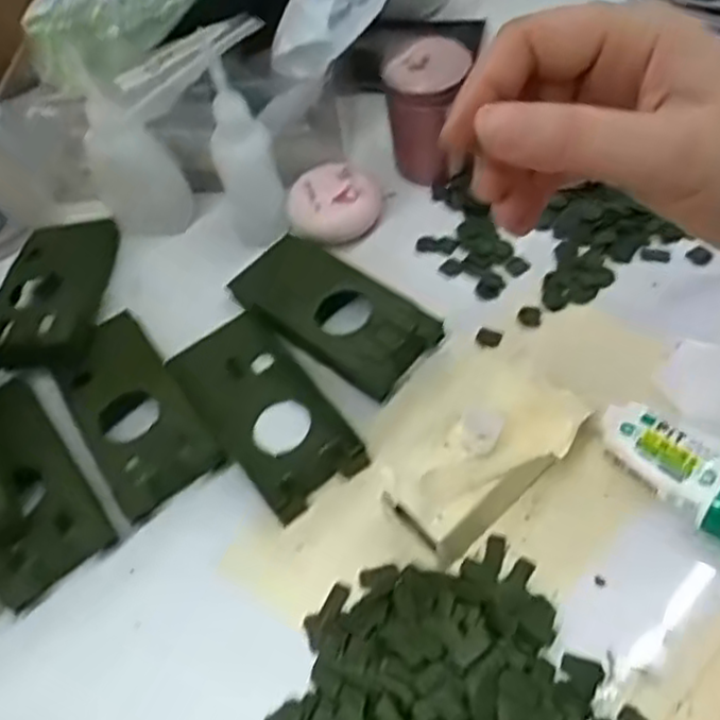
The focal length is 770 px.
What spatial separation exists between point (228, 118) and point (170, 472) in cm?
16.7

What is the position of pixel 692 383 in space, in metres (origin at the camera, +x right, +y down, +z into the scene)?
(0.142, 0.010, 0.323)

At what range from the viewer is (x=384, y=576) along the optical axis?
0.305 metres

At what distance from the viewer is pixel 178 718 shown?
291mm

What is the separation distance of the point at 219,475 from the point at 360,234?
0.142 m

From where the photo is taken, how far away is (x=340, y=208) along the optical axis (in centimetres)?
39.3

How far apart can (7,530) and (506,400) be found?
199mm

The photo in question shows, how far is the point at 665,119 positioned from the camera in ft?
0.719

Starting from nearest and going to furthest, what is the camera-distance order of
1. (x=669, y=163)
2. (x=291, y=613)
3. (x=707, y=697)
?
(x=669, y=163) < (x=707, y=697) < (x=291, y=613)

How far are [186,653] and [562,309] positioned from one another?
0.718 ft

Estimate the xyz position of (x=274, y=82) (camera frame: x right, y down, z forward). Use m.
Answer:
(-0.043, -0.141, 0.387)

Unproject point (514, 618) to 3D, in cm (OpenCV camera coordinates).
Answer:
(5.6, 9.4, 28.3)

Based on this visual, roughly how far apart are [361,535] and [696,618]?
0.129 meters

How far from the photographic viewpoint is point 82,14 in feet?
1.141

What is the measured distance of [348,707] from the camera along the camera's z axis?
10.66 inches

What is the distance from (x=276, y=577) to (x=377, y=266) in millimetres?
159

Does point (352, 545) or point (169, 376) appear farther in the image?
point (169, 376)

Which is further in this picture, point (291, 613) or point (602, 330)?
point (602, 330)

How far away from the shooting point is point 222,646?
0.301 metres

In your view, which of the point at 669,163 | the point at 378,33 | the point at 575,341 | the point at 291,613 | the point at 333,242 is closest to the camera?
the point at 669,163

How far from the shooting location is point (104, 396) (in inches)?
13.88

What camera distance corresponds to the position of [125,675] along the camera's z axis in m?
0.302
